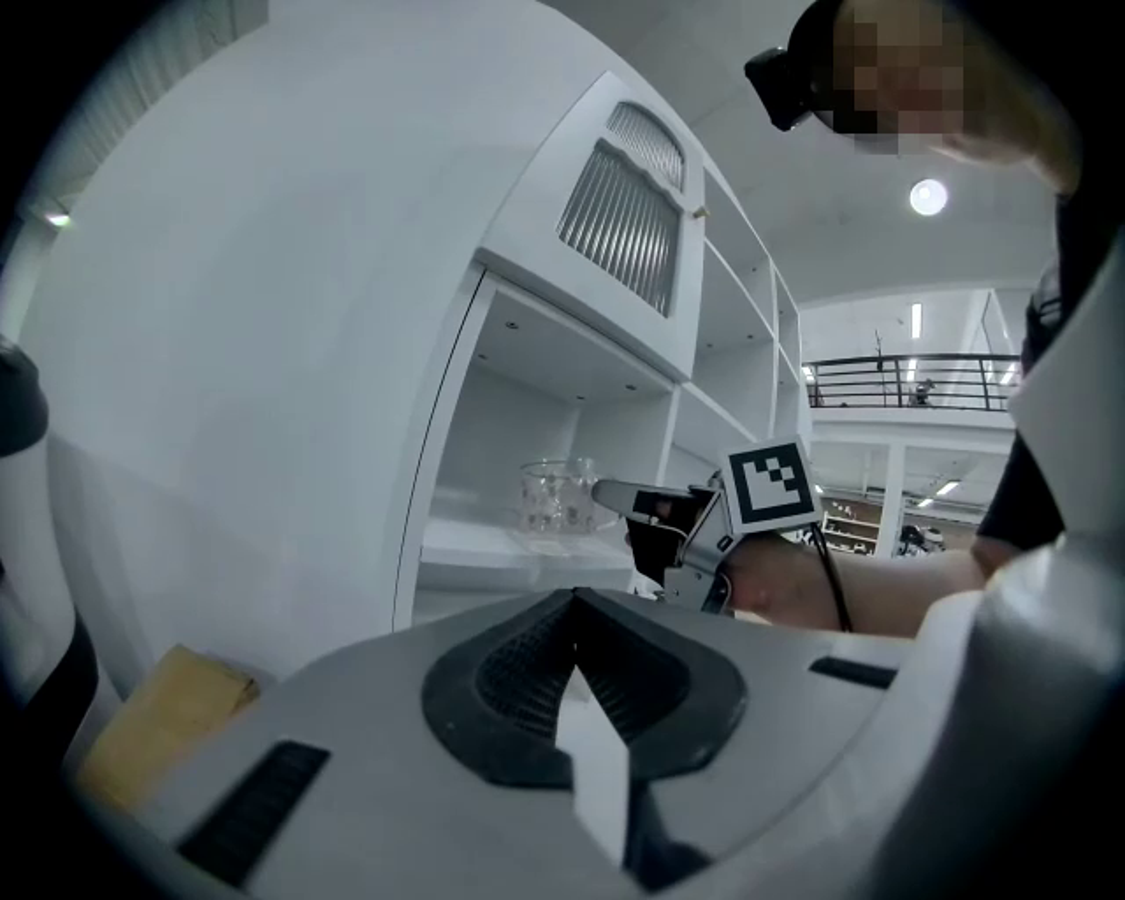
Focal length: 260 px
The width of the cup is 3 in.
